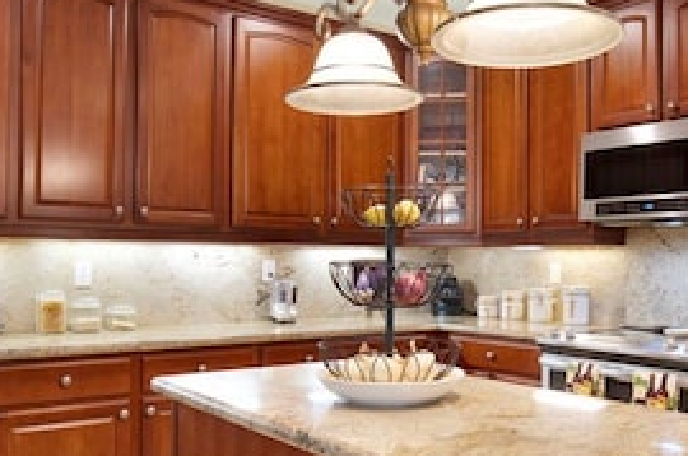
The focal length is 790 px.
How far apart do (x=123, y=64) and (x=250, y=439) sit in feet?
7.83

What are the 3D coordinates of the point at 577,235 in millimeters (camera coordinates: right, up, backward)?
(1162, -44, -3875)

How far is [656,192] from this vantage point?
3418 mm

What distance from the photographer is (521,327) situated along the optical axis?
3980mm

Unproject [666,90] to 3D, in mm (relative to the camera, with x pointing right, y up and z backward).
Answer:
(1442, 606, -3515)

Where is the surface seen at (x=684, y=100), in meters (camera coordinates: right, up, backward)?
(1.49, 0.55, -3.44)

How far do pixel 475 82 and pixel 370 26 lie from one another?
71 centimetres

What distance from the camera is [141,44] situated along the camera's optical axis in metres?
3.70

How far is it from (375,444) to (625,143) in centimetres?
268

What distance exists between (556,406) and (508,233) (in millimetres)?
2555

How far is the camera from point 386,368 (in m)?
1.70

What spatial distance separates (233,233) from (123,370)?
966 mm

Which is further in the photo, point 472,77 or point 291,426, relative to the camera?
point 472,77

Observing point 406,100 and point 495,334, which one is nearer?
point 406,100

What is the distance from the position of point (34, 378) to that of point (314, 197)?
1720mm

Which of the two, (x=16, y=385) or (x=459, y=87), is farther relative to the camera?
(x=459, y=87)

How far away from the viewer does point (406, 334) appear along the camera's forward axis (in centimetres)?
410

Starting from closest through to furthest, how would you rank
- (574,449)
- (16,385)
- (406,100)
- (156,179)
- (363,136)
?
(574,449), (406,100), (16,385), (156,179), (363,136)

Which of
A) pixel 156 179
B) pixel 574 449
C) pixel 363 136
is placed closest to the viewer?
pixel 574 449

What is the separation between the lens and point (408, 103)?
189 cm

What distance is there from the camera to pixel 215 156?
3900mm

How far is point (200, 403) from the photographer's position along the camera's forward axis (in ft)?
5.79

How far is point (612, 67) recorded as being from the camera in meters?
3.75
